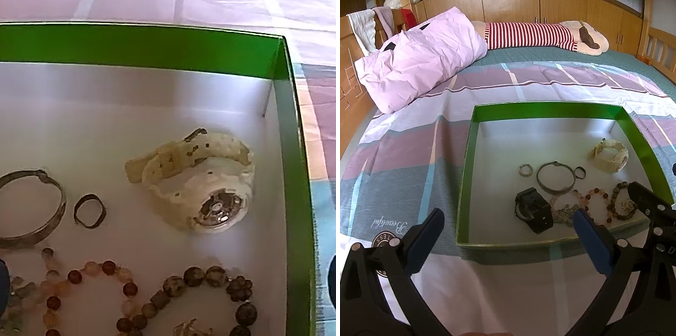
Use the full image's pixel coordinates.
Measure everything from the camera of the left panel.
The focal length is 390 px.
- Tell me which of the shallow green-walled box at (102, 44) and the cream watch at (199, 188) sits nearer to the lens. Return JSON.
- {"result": "cream watch"}
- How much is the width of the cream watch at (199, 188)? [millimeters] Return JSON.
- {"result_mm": 58}
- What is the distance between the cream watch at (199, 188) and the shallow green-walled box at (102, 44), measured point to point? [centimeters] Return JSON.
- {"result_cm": 11.6}
